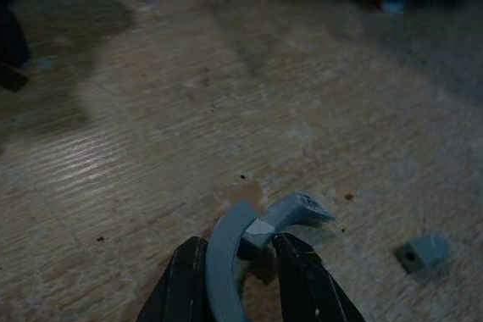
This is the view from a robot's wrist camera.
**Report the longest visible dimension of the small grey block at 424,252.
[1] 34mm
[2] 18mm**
2

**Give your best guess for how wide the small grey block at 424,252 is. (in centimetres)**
1.2cm

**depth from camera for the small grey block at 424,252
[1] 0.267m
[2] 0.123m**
2

